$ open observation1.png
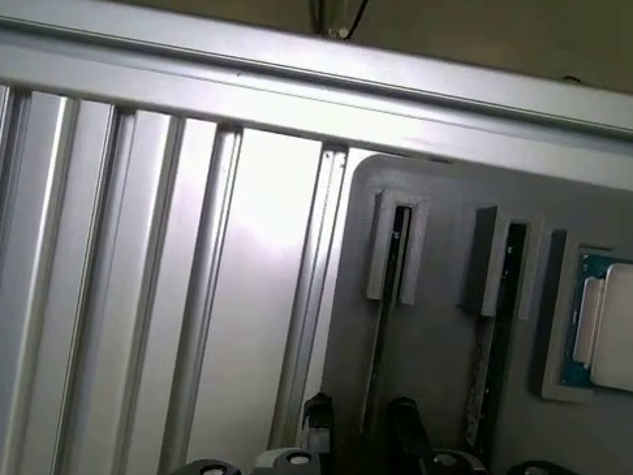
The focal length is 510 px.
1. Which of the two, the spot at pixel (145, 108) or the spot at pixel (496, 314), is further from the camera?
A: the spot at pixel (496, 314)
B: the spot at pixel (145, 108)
B
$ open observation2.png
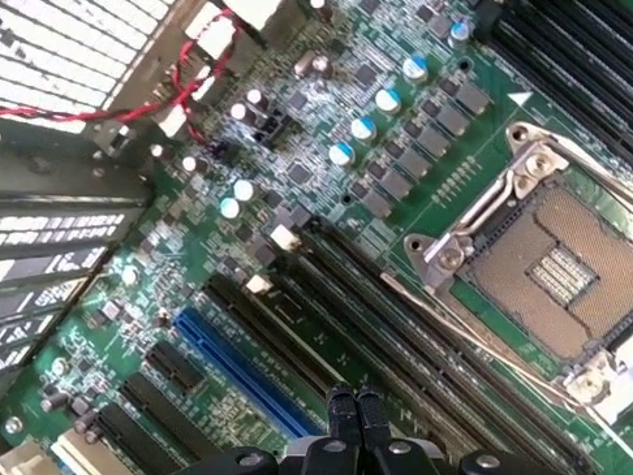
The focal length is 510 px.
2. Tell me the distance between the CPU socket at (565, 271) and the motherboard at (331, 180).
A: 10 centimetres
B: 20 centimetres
A
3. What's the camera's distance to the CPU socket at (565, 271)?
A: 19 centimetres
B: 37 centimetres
A
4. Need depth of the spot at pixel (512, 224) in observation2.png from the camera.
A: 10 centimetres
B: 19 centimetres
B
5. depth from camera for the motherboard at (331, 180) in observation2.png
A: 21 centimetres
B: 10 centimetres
A
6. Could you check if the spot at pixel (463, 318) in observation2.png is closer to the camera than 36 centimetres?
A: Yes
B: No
A
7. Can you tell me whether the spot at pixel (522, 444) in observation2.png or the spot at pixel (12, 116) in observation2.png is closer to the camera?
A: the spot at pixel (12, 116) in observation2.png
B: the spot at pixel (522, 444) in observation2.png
A
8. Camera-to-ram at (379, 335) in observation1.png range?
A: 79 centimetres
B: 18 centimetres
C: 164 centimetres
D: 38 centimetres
B
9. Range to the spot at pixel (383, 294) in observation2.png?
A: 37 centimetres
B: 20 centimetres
B
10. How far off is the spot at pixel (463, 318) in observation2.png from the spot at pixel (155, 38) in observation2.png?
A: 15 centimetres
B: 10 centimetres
A
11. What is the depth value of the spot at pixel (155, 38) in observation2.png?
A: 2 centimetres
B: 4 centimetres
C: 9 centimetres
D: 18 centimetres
D
